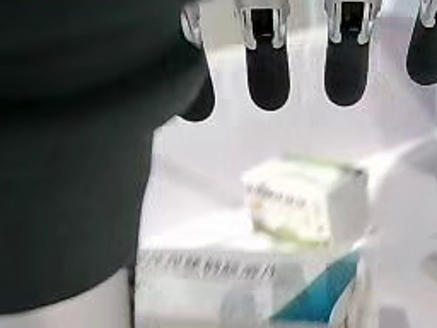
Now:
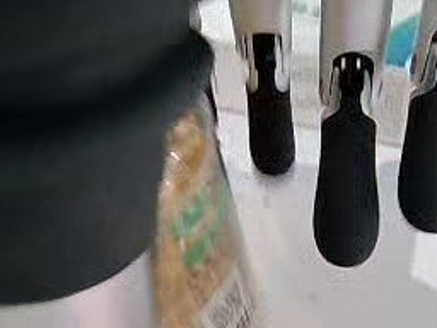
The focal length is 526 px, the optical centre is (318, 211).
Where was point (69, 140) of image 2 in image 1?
on the gripper
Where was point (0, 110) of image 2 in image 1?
on the gripper
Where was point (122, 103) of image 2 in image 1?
on the gripper
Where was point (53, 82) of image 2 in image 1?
on the gripper
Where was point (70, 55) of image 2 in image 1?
on the gripper
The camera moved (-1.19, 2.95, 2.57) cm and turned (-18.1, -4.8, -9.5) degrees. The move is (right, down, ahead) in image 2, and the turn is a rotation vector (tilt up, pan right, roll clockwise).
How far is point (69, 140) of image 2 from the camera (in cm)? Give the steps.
Same point in image 1: it moves with the camera, so can't triangulate
Depth ≈ 4.2 cm
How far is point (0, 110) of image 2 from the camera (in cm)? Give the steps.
Same point in image 1: it moves with the camera, so can't triangulate
Depth ≈ 4.1 cm
